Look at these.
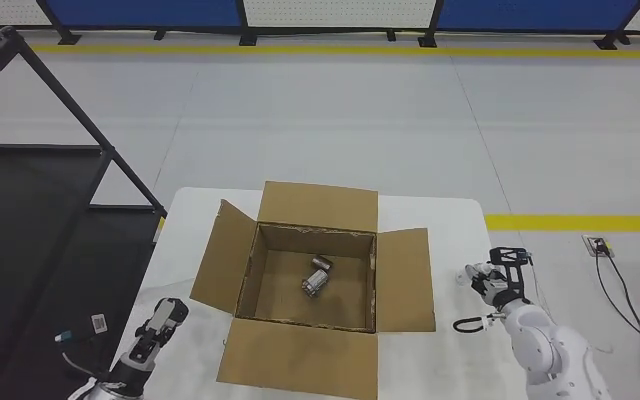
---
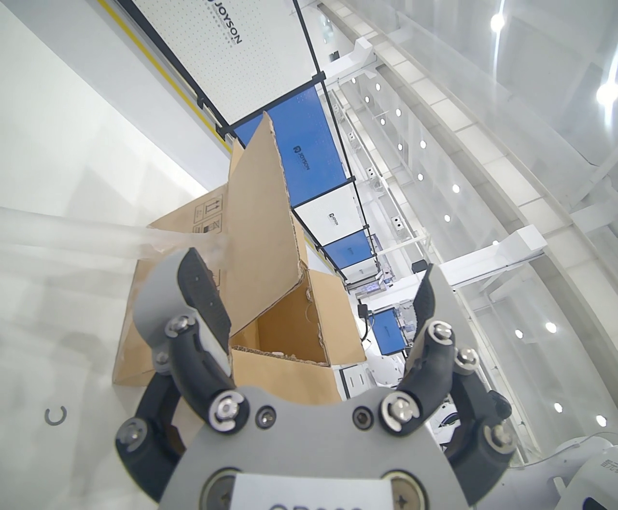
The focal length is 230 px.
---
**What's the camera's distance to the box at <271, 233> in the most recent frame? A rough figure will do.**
Looks like 0.2 metres.

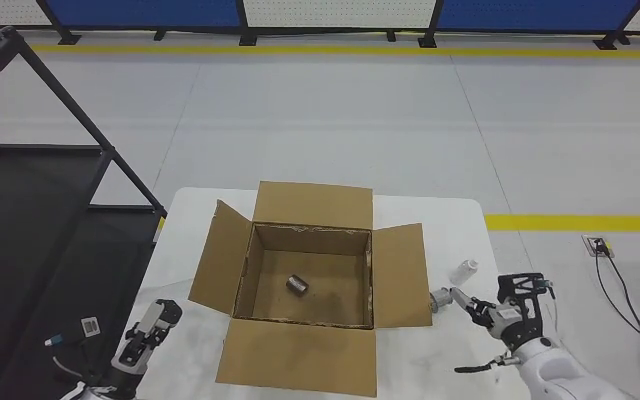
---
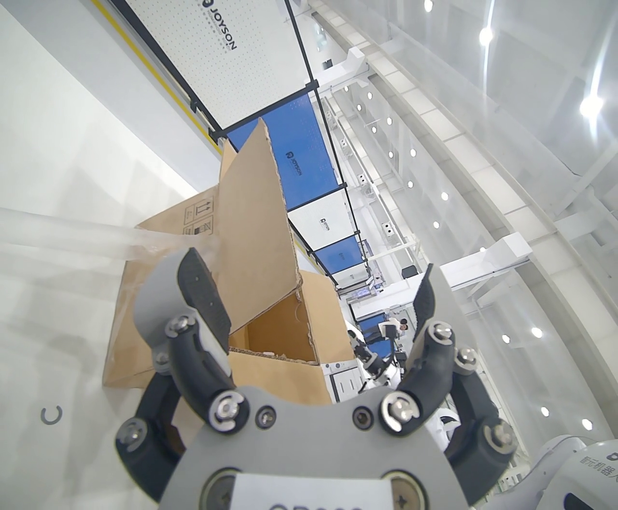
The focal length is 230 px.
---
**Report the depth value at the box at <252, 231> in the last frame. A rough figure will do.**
Estimated at 0.2 metres.

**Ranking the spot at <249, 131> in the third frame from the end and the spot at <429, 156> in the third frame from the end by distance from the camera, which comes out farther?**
My answer is the spot at <429, 156> in the third frame from the end.

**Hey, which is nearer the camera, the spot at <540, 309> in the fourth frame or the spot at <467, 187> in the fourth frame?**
The spot at <540, 309> in the fourth frame, I think.

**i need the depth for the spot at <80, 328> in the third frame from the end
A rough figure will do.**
Somewhere near 0.2 metres.

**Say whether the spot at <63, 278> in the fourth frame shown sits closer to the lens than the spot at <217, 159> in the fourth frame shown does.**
yes

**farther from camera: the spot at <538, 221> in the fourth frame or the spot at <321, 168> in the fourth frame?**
The spot at <538, 221> in the fourth frame is the farther one.

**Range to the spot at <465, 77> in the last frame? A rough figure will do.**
About 4.4 metres.

